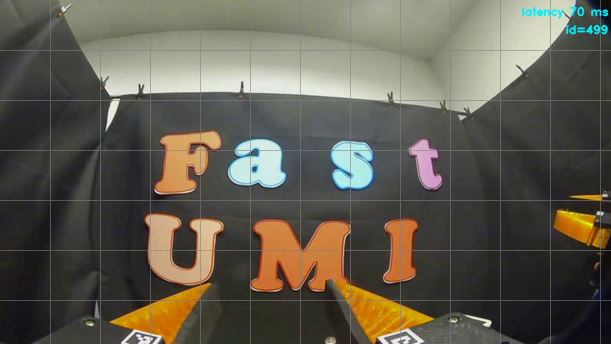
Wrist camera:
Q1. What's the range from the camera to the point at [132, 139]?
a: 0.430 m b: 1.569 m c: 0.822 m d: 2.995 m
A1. c

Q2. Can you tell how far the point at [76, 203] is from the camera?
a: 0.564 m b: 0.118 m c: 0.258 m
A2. a

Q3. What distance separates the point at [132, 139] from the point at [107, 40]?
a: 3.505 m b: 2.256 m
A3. b

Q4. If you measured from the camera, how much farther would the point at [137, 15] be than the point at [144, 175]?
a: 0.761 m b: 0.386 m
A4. a

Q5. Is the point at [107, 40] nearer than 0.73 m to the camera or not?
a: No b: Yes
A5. a

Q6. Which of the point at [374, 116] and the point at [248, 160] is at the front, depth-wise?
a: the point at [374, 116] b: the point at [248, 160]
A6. b

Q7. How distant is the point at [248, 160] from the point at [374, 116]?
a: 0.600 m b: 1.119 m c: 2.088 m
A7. a

